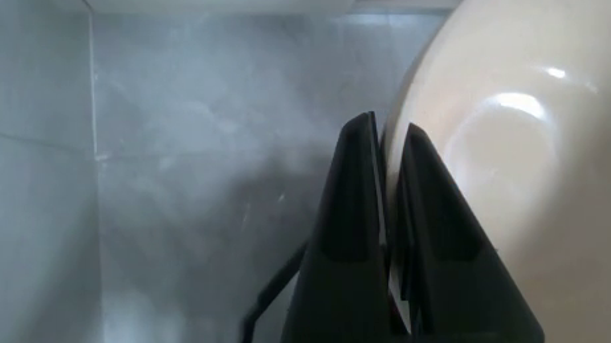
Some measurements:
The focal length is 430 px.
Operator: I need to know which is nearer the camera, point (224, 4) or point (575, 256).
a) point (575, 256)
b) point (224, 4)
Robot: a
Operator: Which is further off, point (235, 221) or point (21, 339)?
a) point (235, 221)
b) point (21, 339)
Robot: a
Operator: How far is point (575, 256) located from point (585, 188)?
a) 14 mm
b) 26 mm
c) 4 mm
d) 7 mm
Robot: b
Operator: Taking 120 mm as the threshold, is point (585, 188) beyond it from the camera?
a) No
b) Yes
Robot: b
